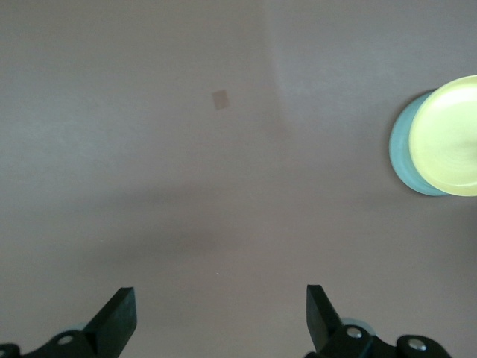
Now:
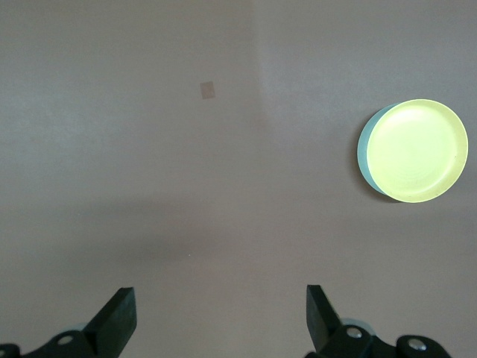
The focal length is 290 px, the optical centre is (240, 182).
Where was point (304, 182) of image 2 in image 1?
[334, 187]
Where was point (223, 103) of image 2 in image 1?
[239, 111]
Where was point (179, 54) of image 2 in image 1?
[187, 64]
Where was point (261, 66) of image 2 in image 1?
[277, 67]
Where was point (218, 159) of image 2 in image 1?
[239, 172]
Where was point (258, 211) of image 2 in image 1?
[287, 222]
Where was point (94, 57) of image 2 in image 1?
[99, 78]
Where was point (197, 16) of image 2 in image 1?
[201, 20]
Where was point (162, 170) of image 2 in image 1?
[181, 189]
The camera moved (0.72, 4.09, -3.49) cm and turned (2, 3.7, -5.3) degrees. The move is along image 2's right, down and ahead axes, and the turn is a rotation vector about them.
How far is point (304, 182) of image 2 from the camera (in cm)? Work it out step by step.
Match in image 1: (334, 187)
Lens distortion: small
Without the rotation = (334, 187) rotated by (-2, -3.7, 5.3) degrees = (313, 205)
Disparity in y = 205 - 182 = 23 px
Pixels from centre = 205 - 182 = 23 px
Depth = (focal length × move down - pixels from centre × move ahead) / disparity = (290 × 4.09 - 23 × (-3.49)) / 23 = (1186.1 - (-80.27)) / 23 = 1266.37 / 23 = 55.1 cm
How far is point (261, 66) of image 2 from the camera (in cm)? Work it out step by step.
Match in image 1: (277, 67)
Lens distortion: small
Without the rotation = (277, 67) rotated by (-2, -3.7, 5.3) degrees = (268, 82)
Disparity in y = 82 - 66 = 16 px
Pixels from centre = 82 - 182 = -100 px
Depth = (focal length × move down - pixels from centre × move ahead) / disparity = (290 × 4.09 - (-100) × (-3.49)) / 16 = (1186.1 - 349) / 16 = 837.1 / 16 = 52.3 cm
